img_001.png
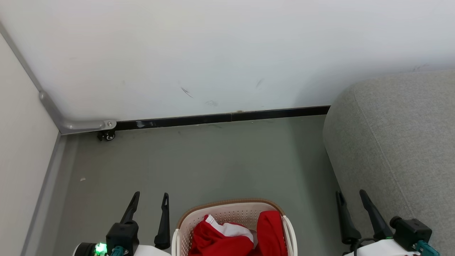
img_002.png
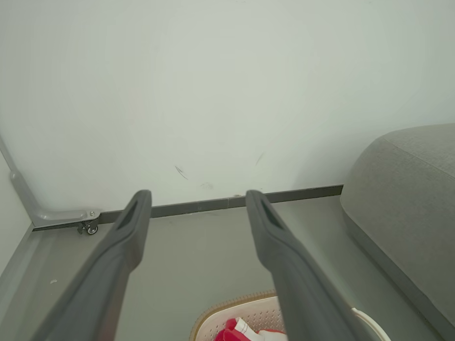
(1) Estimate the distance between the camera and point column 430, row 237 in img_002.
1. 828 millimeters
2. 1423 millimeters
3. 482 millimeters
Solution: 3.
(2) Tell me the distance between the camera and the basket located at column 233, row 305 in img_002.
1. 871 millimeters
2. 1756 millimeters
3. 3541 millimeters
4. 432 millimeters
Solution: 4.
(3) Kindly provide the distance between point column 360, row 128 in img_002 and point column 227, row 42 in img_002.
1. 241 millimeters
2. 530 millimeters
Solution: 2.
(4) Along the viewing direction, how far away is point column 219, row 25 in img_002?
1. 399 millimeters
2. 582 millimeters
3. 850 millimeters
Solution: 2.
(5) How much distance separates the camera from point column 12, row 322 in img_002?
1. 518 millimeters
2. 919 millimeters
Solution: 1.
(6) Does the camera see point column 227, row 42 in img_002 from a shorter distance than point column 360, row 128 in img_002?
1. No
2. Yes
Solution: 2.
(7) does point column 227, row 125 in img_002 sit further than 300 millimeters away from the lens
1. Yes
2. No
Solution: 1.
